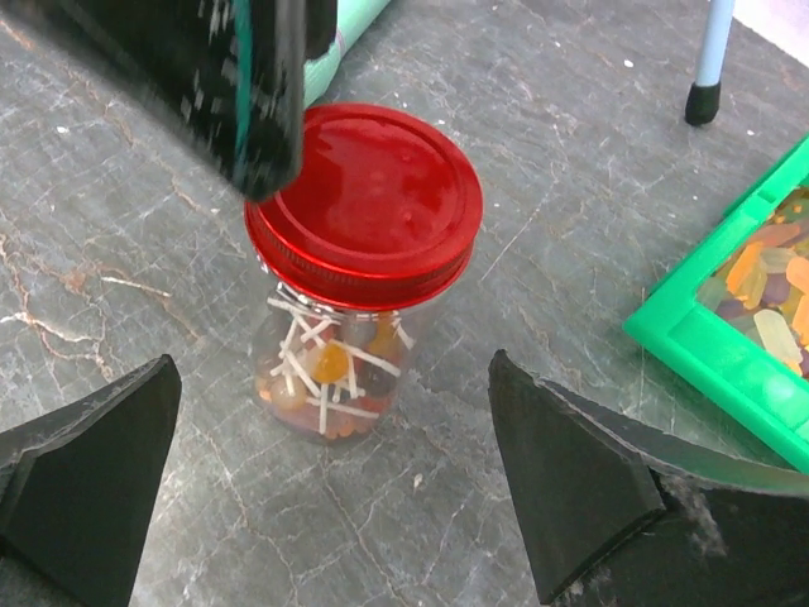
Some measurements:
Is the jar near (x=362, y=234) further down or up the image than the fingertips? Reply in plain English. In the image, the jar near (x=362, y=234) appears further up.
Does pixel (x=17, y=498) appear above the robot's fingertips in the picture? No.
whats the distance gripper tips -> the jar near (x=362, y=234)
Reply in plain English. The jar near (x=362, y=234) sits 4cm from the gripper's fingertips.
